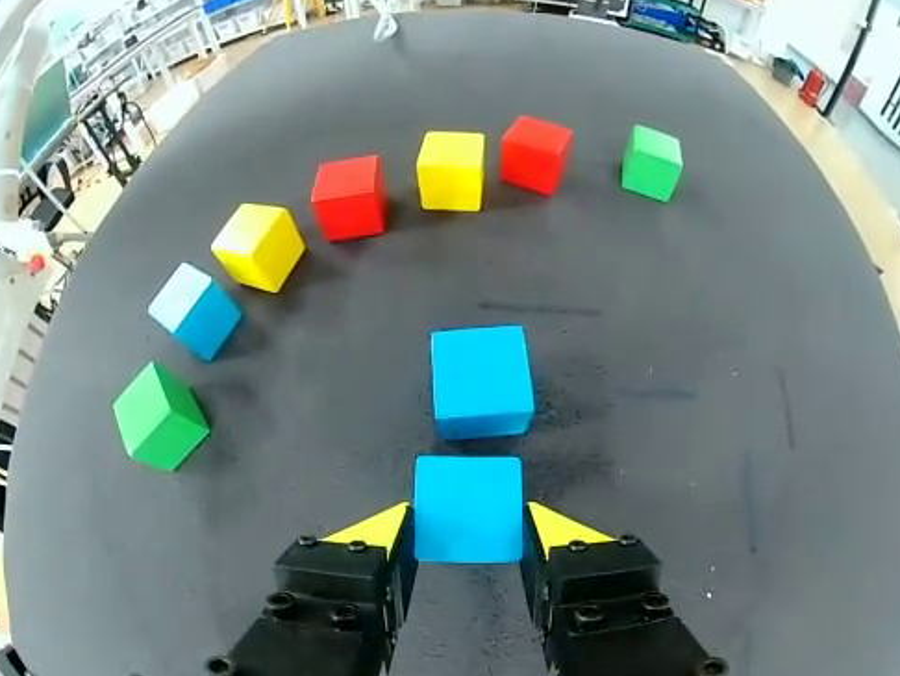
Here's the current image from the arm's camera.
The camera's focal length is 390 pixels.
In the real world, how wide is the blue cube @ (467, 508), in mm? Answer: The blue cube @ (467, 508): about 28 millimeters.
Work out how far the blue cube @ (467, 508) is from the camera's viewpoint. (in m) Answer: Around 0.097 meters.
